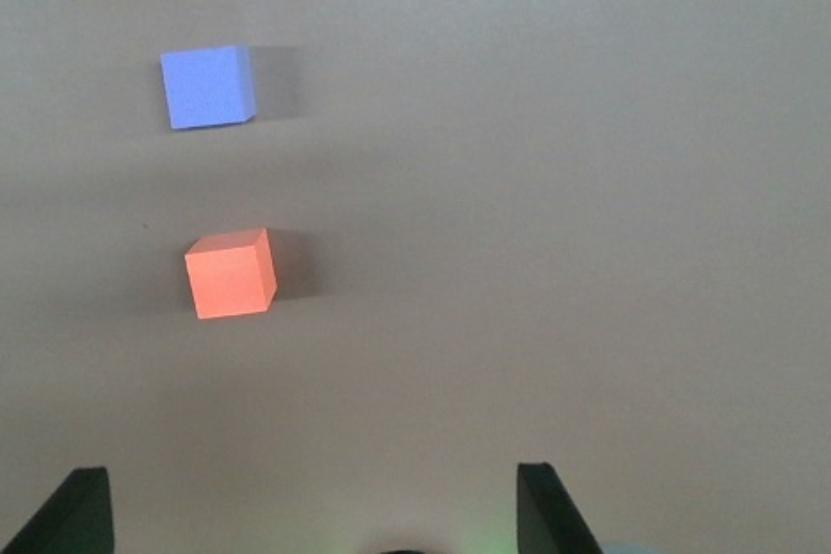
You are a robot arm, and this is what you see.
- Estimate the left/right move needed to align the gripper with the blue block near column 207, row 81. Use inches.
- left by 4.2 in
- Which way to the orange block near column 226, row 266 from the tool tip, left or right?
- left
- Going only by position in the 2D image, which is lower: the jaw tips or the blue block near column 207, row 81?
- the jaw tips
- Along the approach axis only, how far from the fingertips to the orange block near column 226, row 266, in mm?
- ~430 mm
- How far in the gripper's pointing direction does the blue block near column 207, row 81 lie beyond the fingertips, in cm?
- ~40.5 cm
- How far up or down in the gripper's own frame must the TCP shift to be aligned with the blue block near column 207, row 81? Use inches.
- up by 5.1 in
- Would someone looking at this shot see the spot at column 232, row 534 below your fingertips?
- yes
